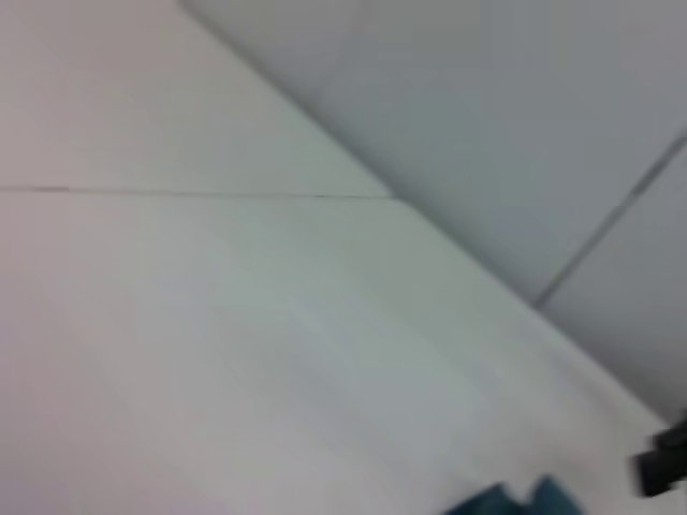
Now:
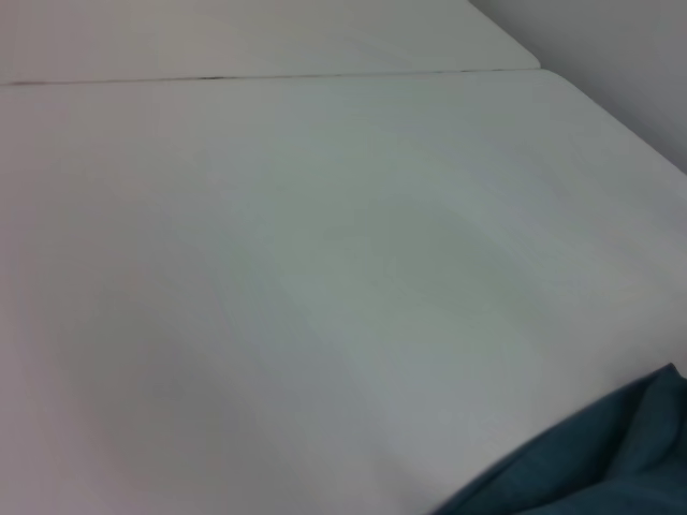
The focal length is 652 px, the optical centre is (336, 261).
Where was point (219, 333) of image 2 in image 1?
[33, 455]
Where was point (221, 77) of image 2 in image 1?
[77, 185]
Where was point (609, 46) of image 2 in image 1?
[458, 180]
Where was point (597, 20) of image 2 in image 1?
[448, 157]
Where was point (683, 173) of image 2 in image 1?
[523, 296]
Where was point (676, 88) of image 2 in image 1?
[516, 220]
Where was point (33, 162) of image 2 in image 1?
out of view
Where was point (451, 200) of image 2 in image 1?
[304, 315]
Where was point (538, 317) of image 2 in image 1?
[379, 433]
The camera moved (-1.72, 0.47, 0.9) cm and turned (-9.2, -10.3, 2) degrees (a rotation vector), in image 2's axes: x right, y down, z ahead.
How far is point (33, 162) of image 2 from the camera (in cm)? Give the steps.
Match in image 1: out of view, so can't triangulate
Estimated depth: about 27.6 cm
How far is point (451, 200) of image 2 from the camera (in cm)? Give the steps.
Match in image 1: (304, 315)
Lens distortion: small
With the camera's turn undone = (304, 315) rotated by (9.2, 10.3, -2) degrees = (422, 209)
Disparity in x = 422 - 451 = -29 px
Pixels from centre = 422 - 336 = 86 px
Depth = (focal length * move right - pixels from centre * move ahead) / disparity = (652 * (-1.72) - 86 * 0.9) / (-29) = (-1121.44 - 77.4) / (-29) = -1198.84 / (-29) = 41.3 cm
